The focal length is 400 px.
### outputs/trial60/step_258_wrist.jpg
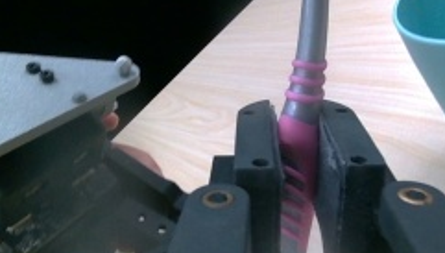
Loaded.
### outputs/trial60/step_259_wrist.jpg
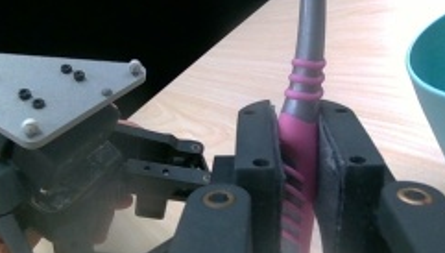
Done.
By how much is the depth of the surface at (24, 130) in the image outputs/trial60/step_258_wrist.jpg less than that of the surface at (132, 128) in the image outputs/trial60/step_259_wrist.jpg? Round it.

4 inches.

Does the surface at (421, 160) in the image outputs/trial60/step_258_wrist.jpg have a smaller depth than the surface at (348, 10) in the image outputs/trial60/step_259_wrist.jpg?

Yep.

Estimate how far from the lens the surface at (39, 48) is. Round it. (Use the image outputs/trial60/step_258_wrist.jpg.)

47 inches.

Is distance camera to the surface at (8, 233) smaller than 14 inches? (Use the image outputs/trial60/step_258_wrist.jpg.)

Yep.

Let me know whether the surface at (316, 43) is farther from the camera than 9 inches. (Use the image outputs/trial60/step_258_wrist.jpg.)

Nope.

